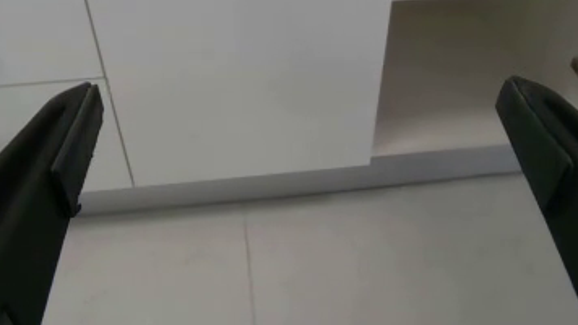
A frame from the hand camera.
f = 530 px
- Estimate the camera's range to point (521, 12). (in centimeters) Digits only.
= 105.2
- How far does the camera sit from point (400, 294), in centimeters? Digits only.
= 86.1
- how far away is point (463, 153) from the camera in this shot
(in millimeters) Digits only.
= 966
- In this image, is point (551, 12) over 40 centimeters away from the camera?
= Yep.
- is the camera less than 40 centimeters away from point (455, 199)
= Nope.
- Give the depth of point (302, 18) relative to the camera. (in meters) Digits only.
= 0.706
